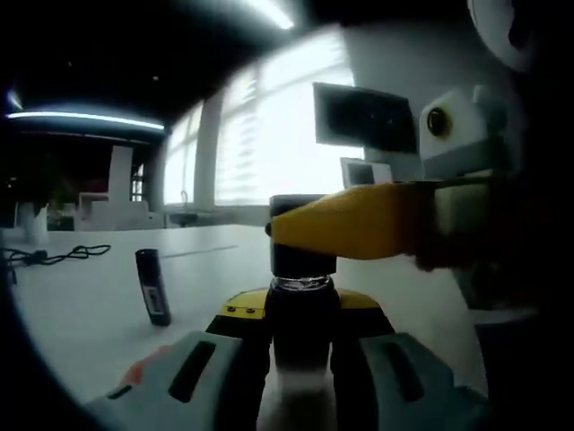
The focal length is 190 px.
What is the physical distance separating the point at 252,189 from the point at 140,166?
433.4 cm

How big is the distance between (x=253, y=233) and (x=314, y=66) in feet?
5.291

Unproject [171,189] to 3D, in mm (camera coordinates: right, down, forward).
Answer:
(-2427, -398, 3255)

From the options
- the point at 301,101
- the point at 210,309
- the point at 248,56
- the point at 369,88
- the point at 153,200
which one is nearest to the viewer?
the point at 210,309

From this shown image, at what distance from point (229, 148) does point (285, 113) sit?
2.842 feet

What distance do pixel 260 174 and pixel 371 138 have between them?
3.871 ft

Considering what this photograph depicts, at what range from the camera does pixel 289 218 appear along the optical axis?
7.1 cm

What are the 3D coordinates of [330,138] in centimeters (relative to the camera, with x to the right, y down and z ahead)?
(18.5, -34.8, 89.4)

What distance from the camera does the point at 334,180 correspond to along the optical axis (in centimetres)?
138.6

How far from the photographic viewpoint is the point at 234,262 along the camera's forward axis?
1.464 ft

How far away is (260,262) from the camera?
45.9 centimetres

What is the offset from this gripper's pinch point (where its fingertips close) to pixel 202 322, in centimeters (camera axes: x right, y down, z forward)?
(-11.1, 9.2, 6.4)

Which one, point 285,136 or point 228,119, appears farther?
point 228,119

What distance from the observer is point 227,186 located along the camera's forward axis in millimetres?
2143

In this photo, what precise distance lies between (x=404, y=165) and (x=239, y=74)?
2363mm

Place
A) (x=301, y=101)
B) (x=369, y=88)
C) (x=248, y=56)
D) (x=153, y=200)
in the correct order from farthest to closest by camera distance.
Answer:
(x=153, y=200)
(x=248, y=56)
(x=301, y=101)
(x=369, y=88)

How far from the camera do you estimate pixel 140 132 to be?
2.890 meters

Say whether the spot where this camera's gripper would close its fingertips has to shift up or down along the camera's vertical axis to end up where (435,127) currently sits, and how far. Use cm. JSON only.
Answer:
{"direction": "up", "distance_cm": 11.4}

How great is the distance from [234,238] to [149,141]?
4.436m

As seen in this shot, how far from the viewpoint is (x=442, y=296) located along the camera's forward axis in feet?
0.618

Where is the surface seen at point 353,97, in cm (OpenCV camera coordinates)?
(33.1, -60.9, 88.0)

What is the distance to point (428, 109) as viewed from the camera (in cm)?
11.3

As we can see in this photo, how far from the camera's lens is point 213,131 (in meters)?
2.363

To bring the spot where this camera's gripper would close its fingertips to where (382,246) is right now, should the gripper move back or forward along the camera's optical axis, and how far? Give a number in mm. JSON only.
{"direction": "back", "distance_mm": 66}

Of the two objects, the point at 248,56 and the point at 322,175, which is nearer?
the point at 322,175

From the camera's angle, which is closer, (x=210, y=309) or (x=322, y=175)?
(x=210, y=309)

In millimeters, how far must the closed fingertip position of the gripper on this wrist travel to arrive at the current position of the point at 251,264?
340
